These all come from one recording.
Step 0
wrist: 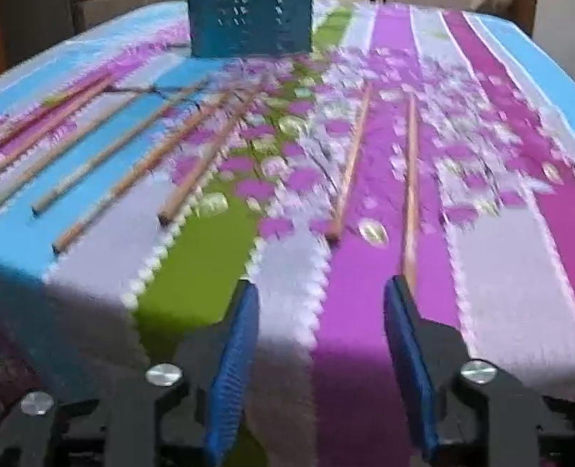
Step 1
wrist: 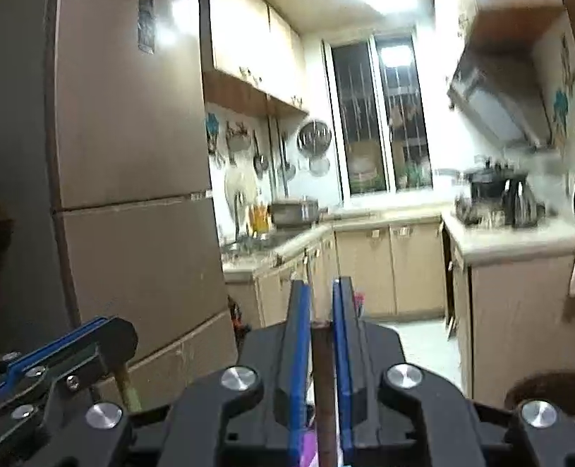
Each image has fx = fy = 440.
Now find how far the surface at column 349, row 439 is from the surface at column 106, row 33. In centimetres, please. Just about 101.0 centimeters.
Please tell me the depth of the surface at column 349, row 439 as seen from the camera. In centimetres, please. Somewhere near 7.2 centimeters.
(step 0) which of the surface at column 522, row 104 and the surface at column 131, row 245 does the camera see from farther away Probably the surface at column 522, row 104.
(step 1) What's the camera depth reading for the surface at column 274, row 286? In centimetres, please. Depth: 186.5 centimeters.
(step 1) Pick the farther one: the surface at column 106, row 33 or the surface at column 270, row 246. My answer is the surface at column 270, row 246.
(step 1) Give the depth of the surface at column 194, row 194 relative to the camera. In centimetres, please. Roughly 117.7 centimeters from the viewpoint.
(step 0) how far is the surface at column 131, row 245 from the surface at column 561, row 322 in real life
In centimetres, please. Around 21.1 centimeters, point to point.
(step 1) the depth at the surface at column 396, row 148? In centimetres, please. Roughly 337.5 centimeters.
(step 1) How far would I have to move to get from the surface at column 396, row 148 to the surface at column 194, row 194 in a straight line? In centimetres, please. That's roughly 253.8 centimeters.
